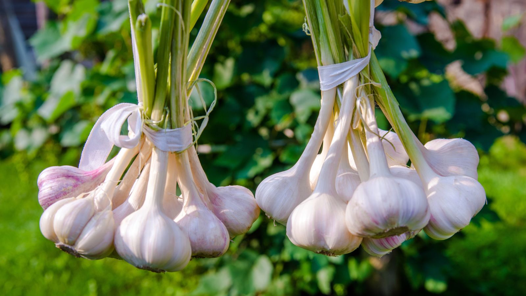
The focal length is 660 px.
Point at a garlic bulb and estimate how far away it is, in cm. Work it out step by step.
Position in the image: (326, 199)
Edges: (317, 252), (349, 79)
Apparent size = √((349 − 317)² + (252 − 79)²) = 176 px
True size ≈ 11.3 cm
Depth = focal length × true size ÷ apparent size = 660 × 11.3 ÷ 176 = 42.4 cm
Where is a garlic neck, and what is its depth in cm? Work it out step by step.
Position in the image: (338, 140)
Edges: (324, 190), (354, 76)
Apparent size = √((354 − 324)² + (190 − 76)²) = 118 px
True size ≈ 8.0 cm
Depth = focal length × true size ÷ apparent size = 660 × 8.0 ÷ 118 = 44.7 cm
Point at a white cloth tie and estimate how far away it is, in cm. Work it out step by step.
Position in the image: (135, 131)
Edges: (85, 141), (191, 128)
Apparent size = √((191 − 85)² + (141 − 128)²) = 107 px
True size ≈ 7.3 cm
Depth = focal length × true size ÷ apparent size = 660 × 7.3 ÷ 107 = 45.0 cm
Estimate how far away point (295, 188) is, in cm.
45.5
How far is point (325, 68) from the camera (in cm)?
46.1
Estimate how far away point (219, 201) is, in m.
0.475
